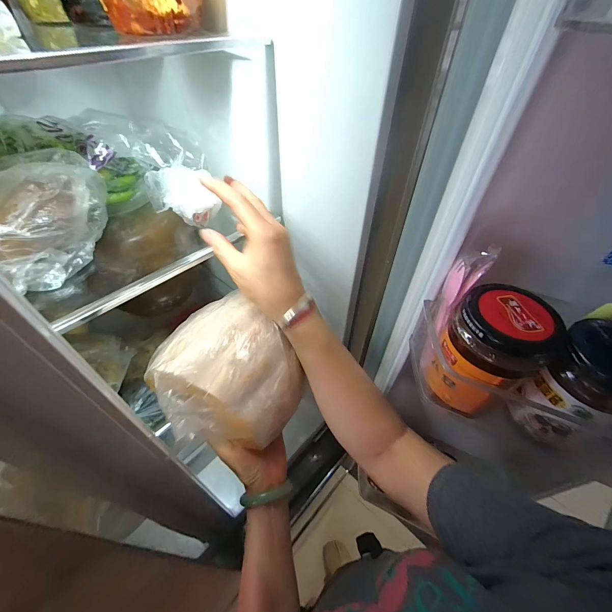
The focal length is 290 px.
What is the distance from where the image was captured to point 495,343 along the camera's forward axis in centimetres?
19.8

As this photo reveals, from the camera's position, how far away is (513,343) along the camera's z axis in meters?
0.197

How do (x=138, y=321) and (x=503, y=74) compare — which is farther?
(x=138, y=321)

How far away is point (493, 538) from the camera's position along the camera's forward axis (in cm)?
22.9

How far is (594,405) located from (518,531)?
11.3cm

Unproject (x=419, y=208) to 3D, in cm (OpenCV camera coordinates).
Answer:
(10.4, -8.9, 26.7)

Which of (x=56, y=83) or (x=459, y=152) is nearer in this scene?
(x=459, y=152)

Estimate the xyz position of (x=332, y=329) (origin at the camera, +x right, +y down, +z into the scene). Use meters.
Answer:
(0.045, 0.039, 0.493)

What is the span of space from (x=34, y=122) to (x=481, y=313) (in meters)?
0.592

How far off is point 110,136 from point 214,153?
0.452 feet

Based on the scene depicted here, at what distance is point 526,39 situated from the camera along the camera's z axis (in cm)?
17.0

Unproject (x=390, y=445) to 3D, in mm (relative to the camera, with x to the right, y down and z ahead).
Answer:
(95, 157, 327)

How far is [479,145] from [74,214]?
409 millimetres

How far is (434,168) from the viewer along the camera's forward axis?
23.9cm

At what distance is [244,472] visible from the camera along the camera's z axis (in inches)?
13.59

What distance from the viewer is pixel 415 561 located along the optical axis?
11.46 inches

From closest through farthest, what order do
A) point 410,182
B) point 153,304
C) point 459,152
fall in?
point 459,152 < point 410,182 < point 153,304

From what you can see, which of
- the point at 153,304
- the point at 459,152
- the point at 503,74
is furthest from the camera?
the point at 153,304

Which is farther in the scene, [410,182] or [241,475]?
[241,475]

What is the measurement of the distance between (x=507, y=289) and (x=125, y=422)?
0.306 m

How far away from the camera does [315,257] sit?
40.7cm

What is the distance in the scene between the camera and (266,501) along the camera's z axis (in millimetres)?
351

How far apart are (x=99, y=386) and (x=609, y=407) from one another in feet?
1.076
